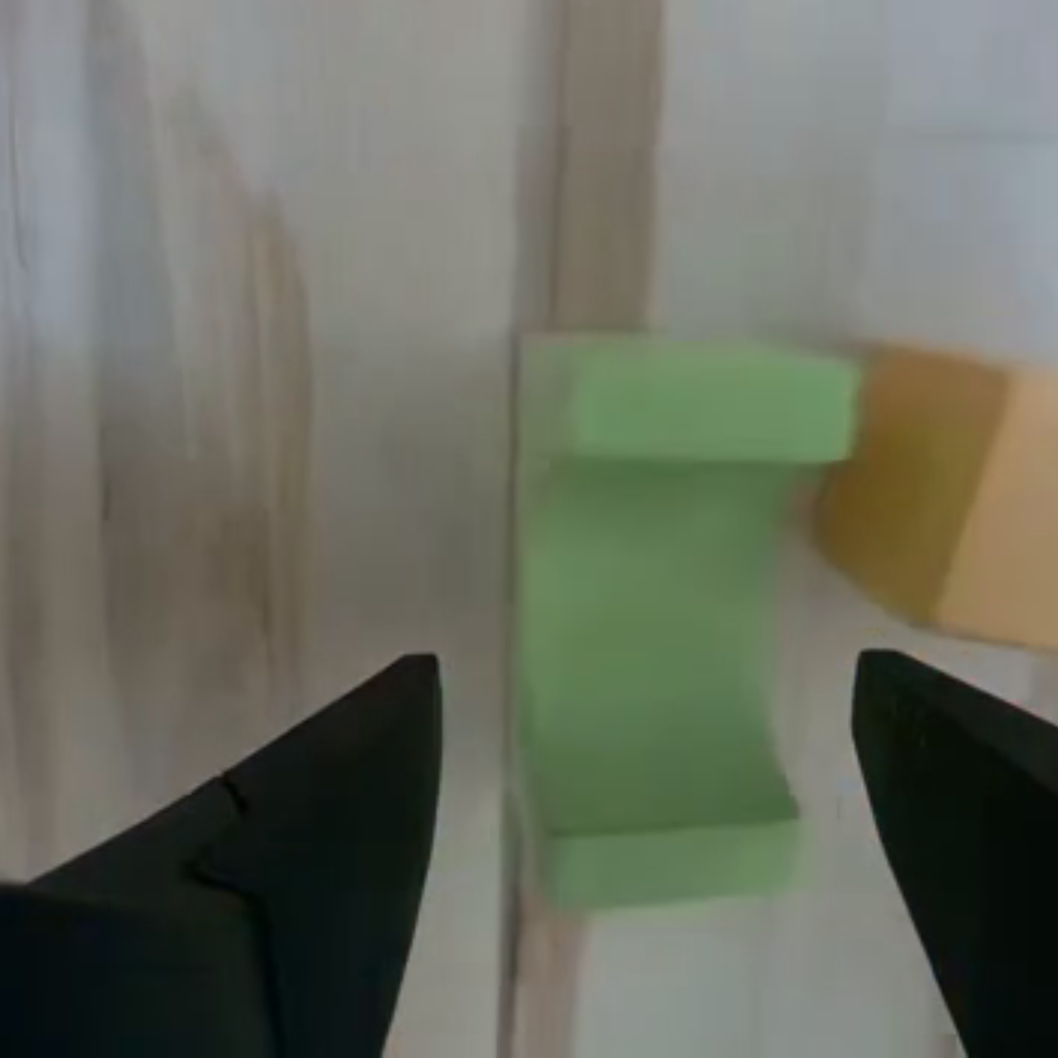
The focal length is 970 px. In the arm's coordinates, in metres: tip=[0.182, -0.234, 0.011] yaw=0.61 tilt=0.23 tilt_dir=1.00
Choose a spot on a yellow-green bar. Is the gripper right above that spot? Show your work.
Yellow-green bar: at (656, 656)
Going straight down, the gripper lands at: (636, 679)
Error right in the picture ≈ 0.003 m
Error up in the picture ≈ 0.001 m
Picture right, in the arm's axes = (cos(yaw), sin(yaw)) = (cos(0.61), sin(0.61)) = (0.820, 0.573)
Picture up, in the arm's axes = (-sin(yaw), cos(yaw)) = (-0.573, 0.820)
Move = error right * picture right + error up * picture up = 0.003 * (0.820, 0.573) + 0.001 * (-0.573, 0.820) = (0.002, 0.003) m
Goal = tip + move = (0.182, -0.234) + (0.002, 0.003) = (0.184, -0.231) m
Length of the move = sqrt(0.002^2 + 0.003^2) = 0.004 m
Lined up (within 0.02 m)? 0.004 < 0.02, so yes
